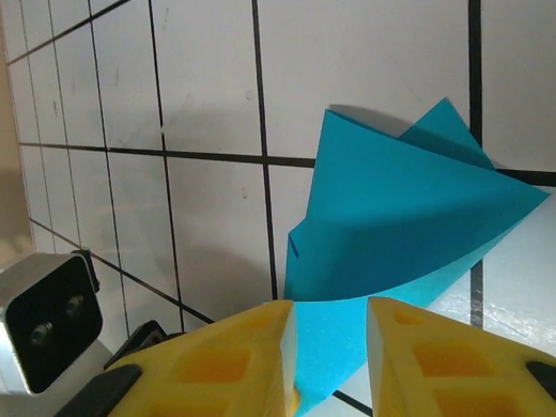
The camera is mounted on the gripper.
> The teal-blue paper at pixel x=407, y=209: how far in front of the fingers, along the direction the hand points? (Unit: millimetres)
Around 53 mm to go.
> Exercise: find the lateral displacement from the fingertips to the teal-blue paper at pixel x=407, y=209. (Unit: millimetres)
About 27 mm right, I think.
